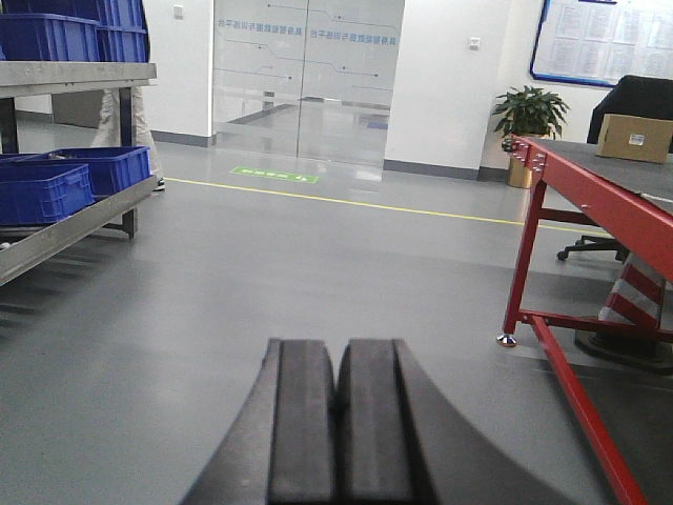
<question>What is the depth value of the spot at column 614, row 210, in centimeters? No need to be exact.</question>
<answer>129 cm</answer>
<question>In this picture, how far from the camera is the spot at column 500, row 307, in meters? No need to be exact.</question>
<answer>2.38 m</answer>
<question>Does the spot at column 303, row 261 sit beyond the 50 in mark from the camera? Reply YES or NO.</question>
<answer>YES</answer>
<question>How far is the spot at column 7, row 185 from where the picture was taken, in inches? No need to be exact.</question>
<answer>72 in</answer>
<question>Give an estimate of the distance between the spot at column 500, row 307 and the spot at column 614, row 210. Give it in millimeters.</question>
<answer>1164 mm</answer>
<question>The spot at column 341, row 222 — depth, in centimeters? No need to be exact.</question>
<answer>338 cm</answer>
